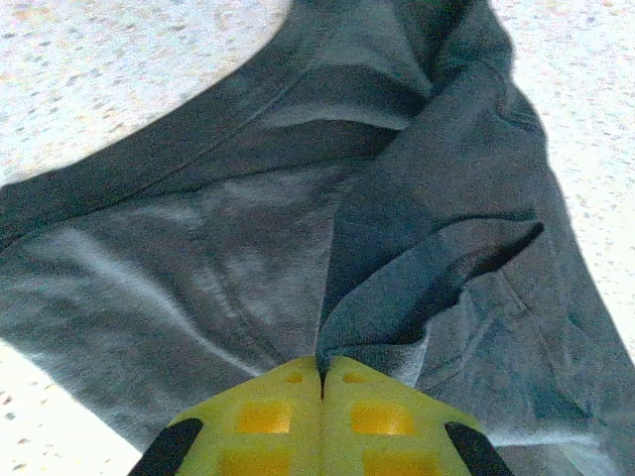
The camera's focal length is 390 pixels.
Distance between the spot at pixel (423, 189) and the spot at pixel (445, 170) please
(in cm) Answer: 1.8 centimetres
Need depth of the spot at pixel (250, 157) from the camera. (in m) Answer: 0.190 metres
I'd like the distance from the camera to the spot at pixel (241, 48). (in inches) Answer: 7.5 inches
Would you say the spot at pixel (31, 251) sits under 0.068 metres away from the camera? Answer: no
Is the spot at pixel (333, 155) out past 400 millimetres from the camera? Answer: no
